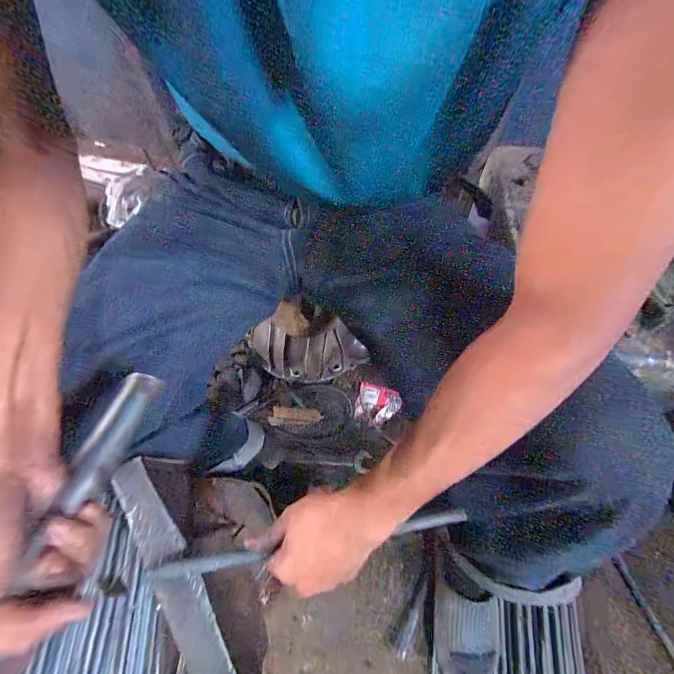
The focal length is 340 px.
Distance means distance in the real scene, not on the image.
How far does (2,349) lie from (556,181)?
0.357 metres

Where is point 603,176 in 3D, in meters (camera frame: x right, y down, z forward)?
(0.148, -0.089, 0.187)

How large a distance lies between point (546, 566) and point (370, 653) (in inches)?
15.50

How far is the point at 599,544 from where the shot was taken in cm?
35.0

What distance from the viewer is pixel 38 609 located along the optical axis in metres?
0.167

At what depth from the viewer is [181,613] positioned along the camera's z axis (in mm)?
352

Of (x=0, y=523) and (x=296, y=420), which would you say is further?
(x=296, y=420)

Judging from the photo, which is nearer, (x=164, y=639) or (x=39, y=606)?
(x=39, y=606)

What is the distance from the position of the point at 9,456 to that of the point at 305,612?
62.4cm

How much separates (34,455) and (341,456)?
2.041ft

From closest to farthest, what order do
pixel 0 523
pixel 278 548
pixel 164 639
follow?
pixel 0 523 → pixel 278 548 → pixel 164 639

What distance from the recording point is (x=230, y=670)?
32.5cm

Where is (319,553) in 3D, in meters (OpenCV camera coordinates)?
(-0.015, 0.189, 0.294)

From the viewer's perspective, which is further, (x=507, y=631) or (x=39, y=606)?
(x=507, y=631)

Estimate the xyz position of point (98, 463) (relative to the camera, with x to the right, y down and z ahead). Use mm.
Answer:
(-164, 87, 232)

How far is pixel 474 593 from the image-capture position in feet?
1.784

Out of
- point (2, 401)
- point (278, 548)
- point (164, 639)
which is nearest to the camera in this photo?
point (2, 401)

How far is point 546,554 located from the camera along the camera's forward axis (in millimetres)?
406

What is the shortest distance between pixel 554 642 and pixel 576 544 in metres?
0.381

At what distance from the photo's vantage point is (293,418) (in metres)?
0.792

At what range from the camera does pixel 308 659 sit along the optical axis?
596 mm

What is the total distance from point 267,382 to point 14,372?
24.01 inches

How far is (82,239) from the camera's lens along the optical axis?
26.4 cm
